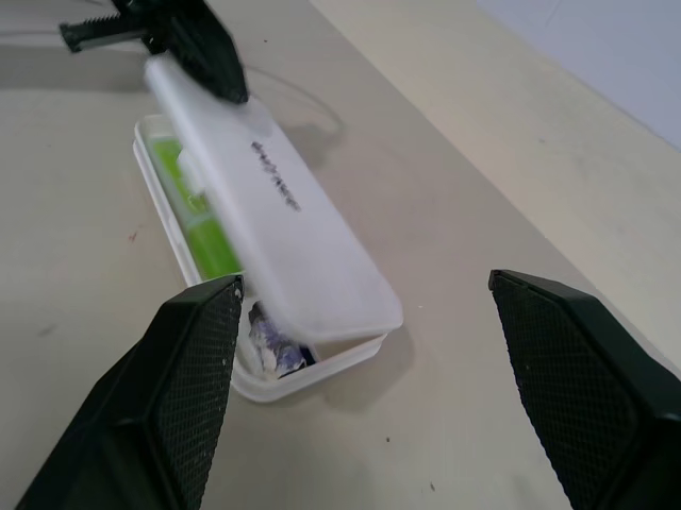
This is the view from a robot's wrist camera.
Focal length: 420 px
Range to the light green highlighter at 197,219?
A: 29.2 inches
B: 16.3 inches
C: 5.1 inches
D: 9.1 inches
D: 9.1 inches
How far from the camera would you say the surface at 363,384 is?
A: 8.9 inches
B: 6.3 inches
A: 8.9 inches
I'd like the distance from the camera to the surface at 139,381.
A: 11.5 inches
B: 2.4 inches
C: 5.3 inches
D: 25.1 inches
B: 2.4 inches
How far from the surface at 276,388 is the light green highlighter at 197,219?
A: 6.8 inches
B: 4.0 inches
B: 4.0 inches
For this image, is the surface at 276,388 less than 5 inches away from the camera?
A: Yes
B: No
B: No
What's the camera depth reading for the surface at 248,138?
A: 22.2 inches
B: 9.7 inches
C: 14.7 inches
B: 9.7 inches
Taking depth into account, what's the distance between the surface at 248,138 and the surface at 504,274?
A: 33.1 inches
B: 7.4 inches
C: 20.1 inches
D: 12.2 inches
B: 7.4 inches
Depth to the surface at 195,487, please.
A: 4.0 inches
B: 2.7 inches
B: 2.7 inches
